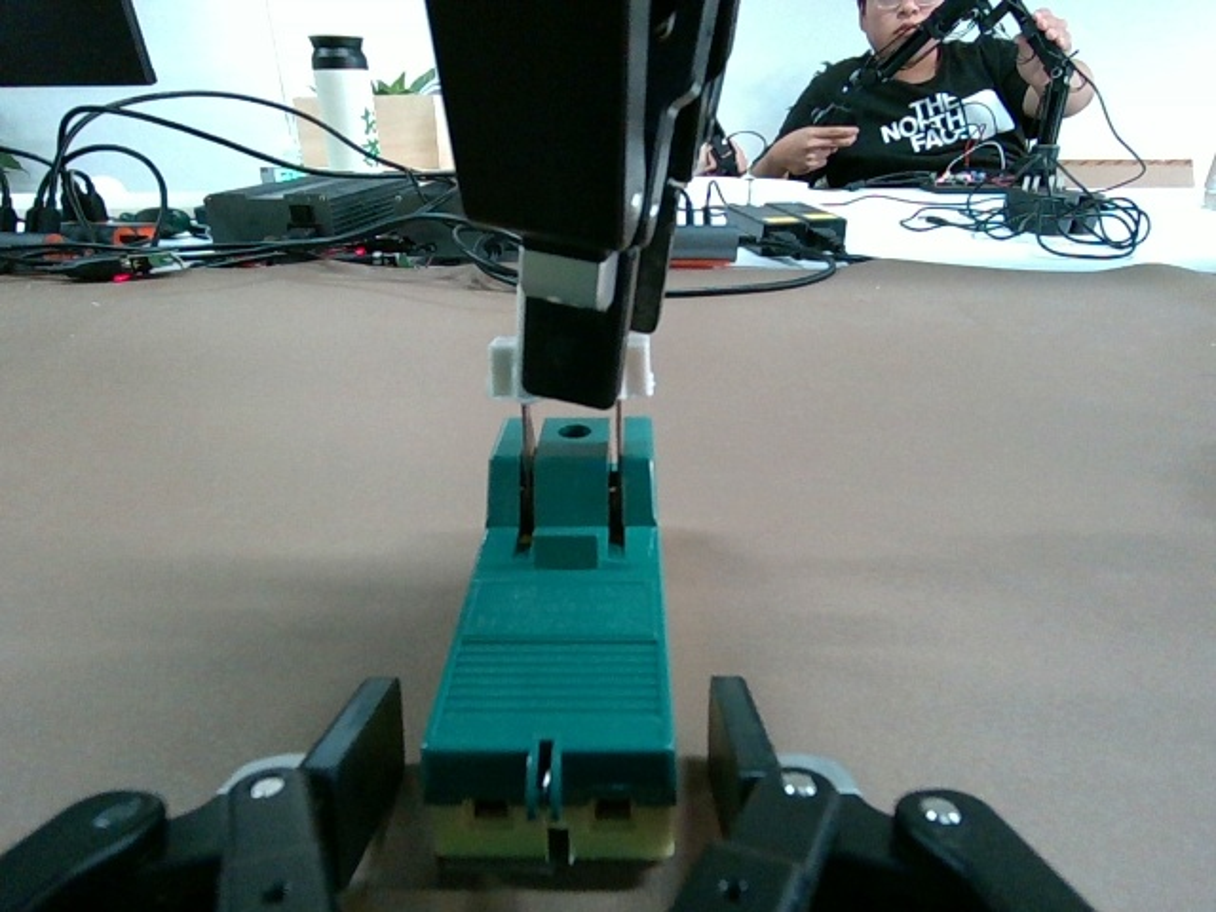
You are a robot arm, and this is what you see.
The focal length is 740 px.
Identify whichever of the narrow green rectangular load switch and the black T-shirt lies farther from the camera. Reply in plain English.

I'd go with the black T-shirt.

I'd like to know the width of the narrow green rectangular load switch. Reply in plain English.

The narrow green rectangular load switch: about 0.042 m.

